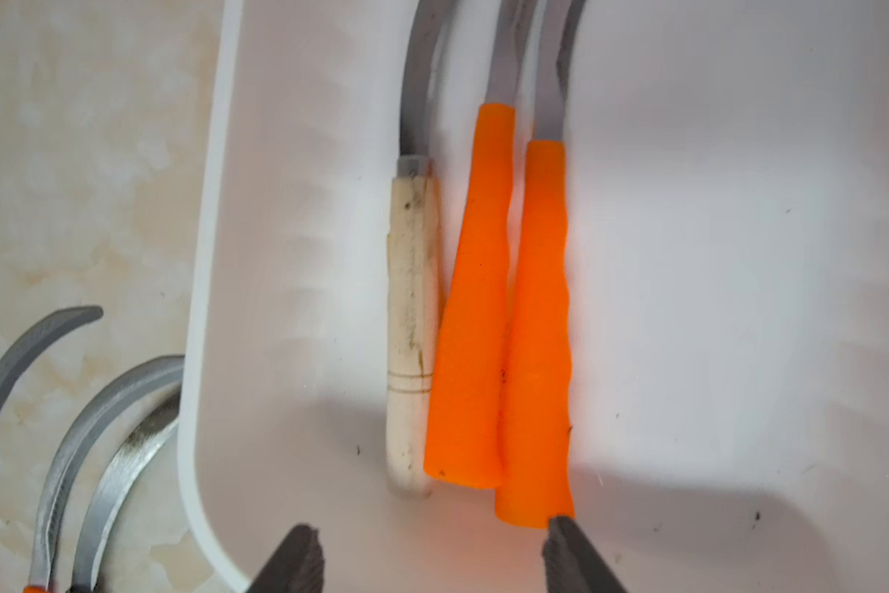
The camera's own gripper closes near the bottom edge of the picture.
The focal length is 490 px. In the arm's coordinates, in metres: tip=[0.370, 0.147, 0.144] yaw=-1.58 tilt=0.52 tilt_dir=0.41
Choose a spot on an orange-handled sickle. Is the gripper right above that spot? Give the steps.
Orange-handled sickle: pixel (462, 422)
Spot straight below the gripper: (497, 416)
Offset right in the picture ≈ -0.014 m
Offset up in the picture ≈ -0.003 m
Picture right, in the arm's axes = (cos(yaw), sin(yaw)) = (cos(-1.58), sin(-1.58)) = (-0.009, -1.000)
Picture up, in the arm's axes = (-sin(yaw), cos(yaw)) = (1.000, -0.009)
Move = offset right · picture right + offset up · picture up = -0.014 · (-0.009, -1.000) + (-0.003) · (1.000, -0.009) = (-0.003, 0.014) m
New position = tip + move = (0.370, 0.147) + (-0.003, 0.014) = (0.367, 0.161) m
Length of the move = √((-0.003)² + 0.014²) = 0.014 m
Lined up (within 0.02 m)? 0.014 < 0.02, so yes
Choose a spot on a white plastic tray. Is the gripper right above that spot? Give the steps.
White plastic tray: pixel (865, 107)
Spot straight below the gripper: (497, 416)
Offset right in the picture ≈ 0.133 m
Offset up in the picture ≈ 0.111 m
Picture right, in the arm's axes = (cos(yaw), sin(yaw)) = (cos(-1.58), sin(-1.58)) = (-0.009, -1.000)
Picture up, in the arm's axes = (-sin(yaw), cos(yaw)) = (1.000, -0.009)
Move = offset right · picture right + offset up · picture up = 0.133 · (-0.009, -1.000) + 0.111 · (1.000, -0.009) = (0.110, -0.134) m
New position = tip + move = (0.370, 0.147) + (0.110, -0.134) = (0.480, 0.013) m
Length of the move = √(0.110² + (-0.134)²) = 0.173 m
Lined up (within 0.02 m)? 0.173 ≥ 0.02, so no
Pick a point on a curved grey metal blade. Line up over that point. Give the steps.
Curved grey metal blade: pixel (70, 318)
Spot straight below the gripper: (497, 416)
Offset right in the picture ≈ -0.240 m
Offset up in the picture ≈ 0.028 m
Picture right, in the arm's axes = (cos(yaw), sin(yaw)) = (cos(-1.58), sin(-1.58)) = (-0.009, -1.000)
Picture up, in the arm's axes = (-sin(yaw), cos(yaw)) = (1.000, -0.009)
Move = offset right · picture right + offset up · picture up = -0.240 · (-0.009, -1.000) + 0.028 · (1.000, -0.009) = (0.030, 0.240) m
New position = tip + move = (0.370, 0.147) + (0.030, 0.240) = (0.400, 0.387) m
Length of the move = √(0.030² + 0.240²) = 0.242 m
Lined up already (within 0.02 m)? 0.242 ≥ 0.02, so no
